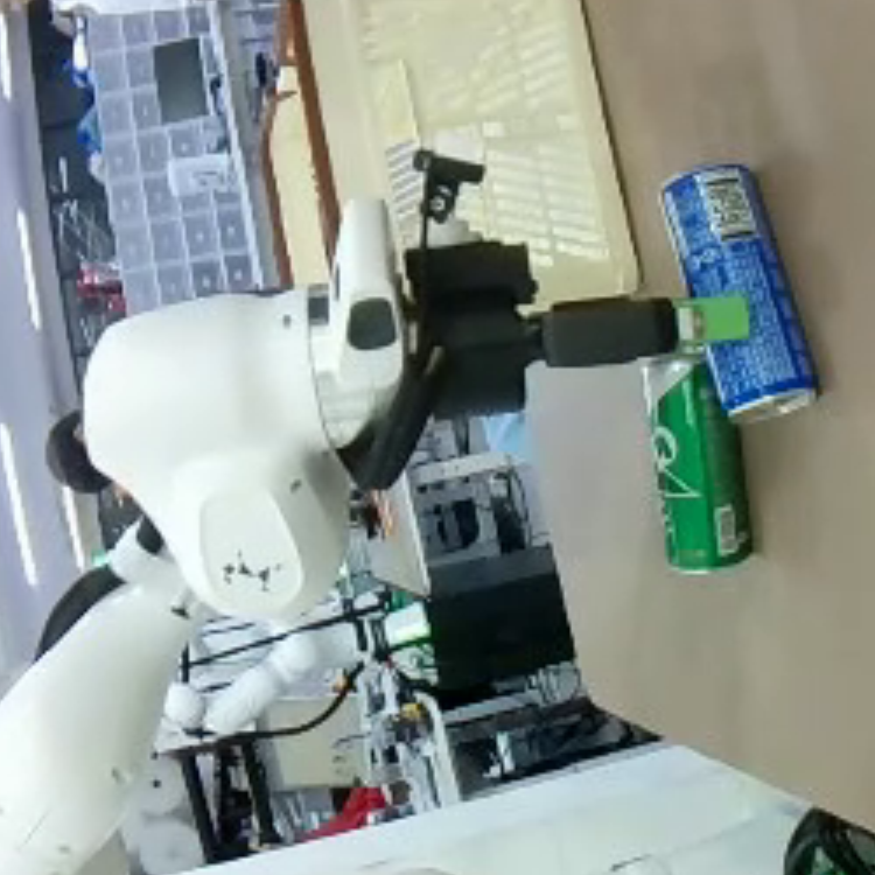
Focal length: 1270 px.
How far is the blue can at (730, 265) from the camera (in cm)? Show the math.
Real size: about 13.4 cm
Edge pixels: (699, 168), (776, 411)
Size in pixels = sqrt((776 - 699)^2 + (411 - 168)^2) = 255 px
Distance from the camera = focal length * real size / size in pixels = 1270 * 13.4 / 255 = 66.7 cm
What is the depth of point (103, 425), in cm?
60.8
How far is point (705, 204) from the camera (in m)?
0.635
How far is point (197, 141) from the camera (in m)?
5.778
